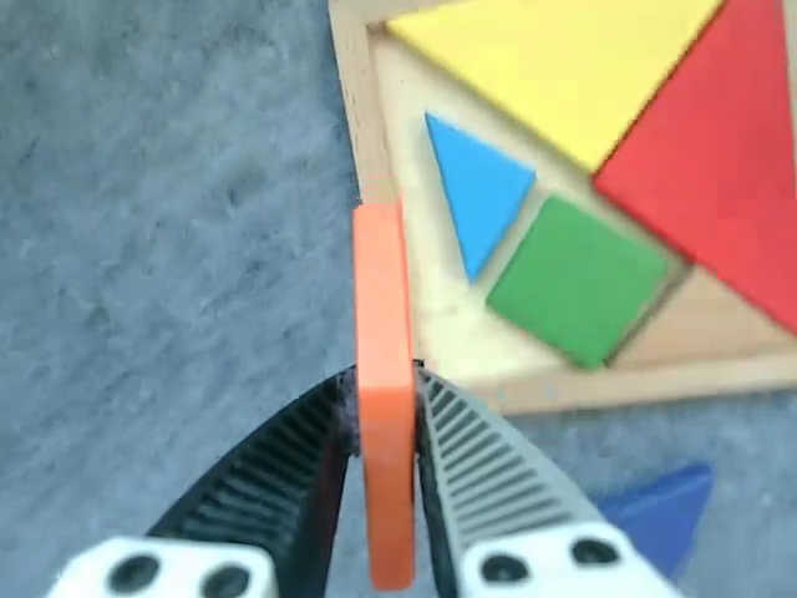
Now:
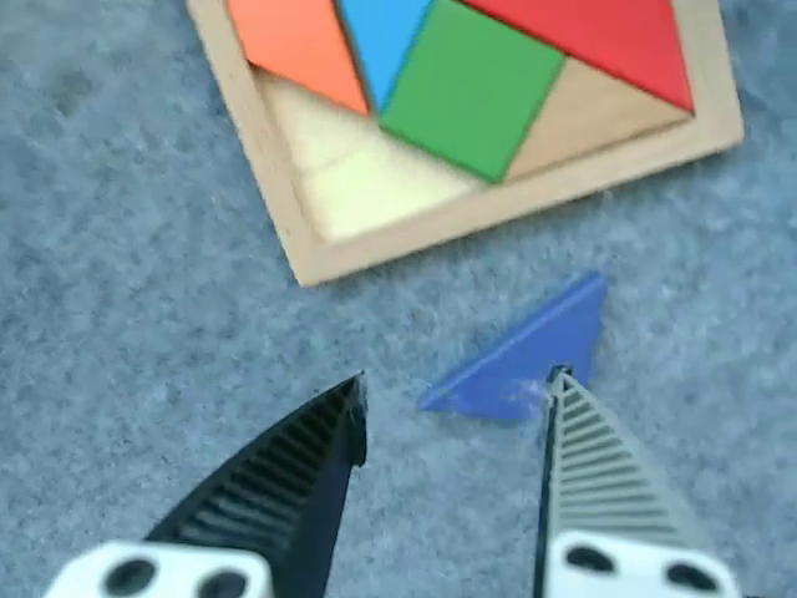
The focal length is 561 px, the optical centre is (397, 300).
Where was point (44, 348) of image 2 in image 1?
[153, 410]
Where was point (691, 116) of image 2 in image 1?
out of view
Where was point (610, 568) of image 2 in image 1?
on the gripper
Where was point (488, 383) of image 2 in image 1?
hidden
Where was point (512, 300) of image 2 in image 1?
[615, 471]
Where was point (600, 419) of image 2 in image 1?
on the gripper
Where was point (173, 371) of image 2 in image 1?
hidden
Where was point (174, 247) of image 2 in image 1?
[303, 345]
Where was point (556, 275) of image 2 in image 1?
[663, 458]
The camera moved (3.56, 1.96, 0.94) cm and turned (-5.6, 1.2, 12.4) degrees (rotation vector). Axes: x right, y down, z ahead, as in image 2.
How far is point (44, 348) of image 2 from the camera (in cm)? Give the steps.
In image 1: (153, 410)
Lens distortion: small
Without the rotation = (153, 410) rotated by (5.6, -1.2, -12.4) degrees = (167, 405)
Shift in x = 167 - 44 = 123 px
Pixels from centre = 167 - 397 = -230 px
Depth = (focal length * move right - pixels from centre * move ahead) / shift = (561 * 3.56 - (-230) * 0.94) / 123 = (1997.16 - (-216.2)) / 123 = 2213.36 / 123 = 18.0 cm
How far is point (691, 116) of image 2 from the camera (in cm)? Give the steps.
In image 1: out of view, so can't triangulate
Estimated depth ~ 13.7 cm
